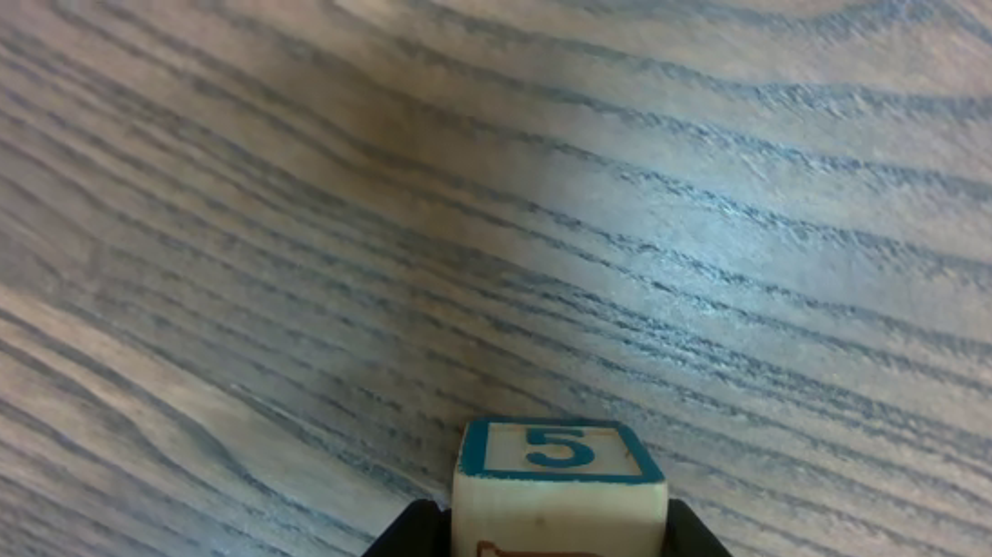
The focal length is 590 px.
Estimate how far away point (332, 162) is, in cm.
10.2
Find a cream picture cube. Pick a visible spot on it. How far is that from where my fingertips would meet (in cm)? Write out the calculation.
Where the fingertips would meet: at (527, 536), depth ≈ 9.5 cm
Cream picture cube: at (561, 490), depth ≈ 8.0 cm
Ahead = object depth - fingertip depth = 8.0 - 9.5 = -1.5 cm
Right of the fingertips ≈ 0.5 cm
Down from the fingertips ≈ -1.2 cm
Distance = sqrt(ahead^2 + right^2 + down^2) = sqrt((-1.5)^2 + 0.5^2 + (-1.2)^2) = 2.0 cm
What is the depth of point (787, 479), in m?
0.11
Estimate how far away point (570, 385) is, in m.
0.11
